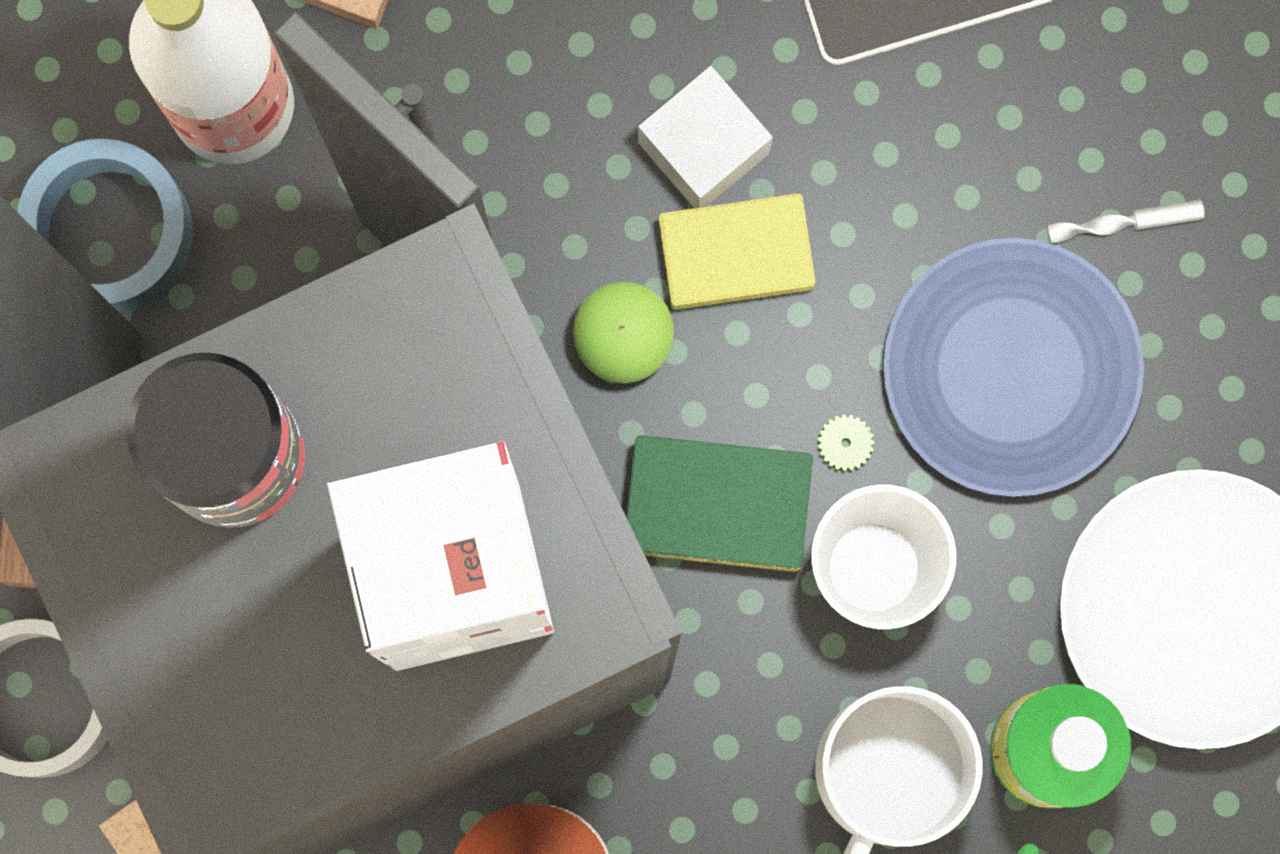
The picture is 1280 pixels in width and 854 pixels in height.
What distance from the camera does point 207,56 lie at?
209.8cm

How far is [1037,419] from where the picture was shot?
2302 millimetres

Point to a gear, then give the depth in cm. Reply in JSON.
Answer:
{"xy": [855, 438], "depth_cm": 229.5}

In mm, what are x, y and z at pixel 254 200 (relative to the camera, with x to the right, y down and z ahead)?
(-234, -138, 2319)

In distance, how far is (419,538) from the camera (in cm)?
153.3

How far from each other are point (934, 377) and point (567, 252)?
23.5cm

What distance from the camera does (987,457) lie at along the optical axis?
2294 millimetres

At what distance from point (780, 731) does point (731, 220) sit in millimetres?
308

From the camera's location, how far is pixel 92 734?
2238 mm

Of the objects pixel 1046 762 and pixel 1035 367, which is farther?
pixel 1035 367

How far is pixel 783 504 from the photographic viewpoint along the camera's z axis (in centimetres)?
227.0

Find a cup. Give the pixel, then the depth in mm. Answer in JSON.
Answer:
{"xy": [883, 556], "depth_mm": 2294}

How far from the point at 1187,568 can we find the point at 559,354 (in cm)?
40.0

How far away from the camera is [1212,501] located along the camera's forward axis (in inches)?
89.71

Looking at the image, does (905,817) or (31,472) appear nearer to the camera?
(31,472)

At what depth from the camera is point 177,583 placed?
68.06 inches

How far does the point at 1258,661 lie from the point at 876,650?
22.8 centimetres

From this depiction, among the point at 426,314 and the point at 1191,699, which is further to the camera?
the point at 1191,699

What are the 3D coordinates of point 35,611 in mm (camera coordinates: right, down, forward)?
(-364, 111, 2294)
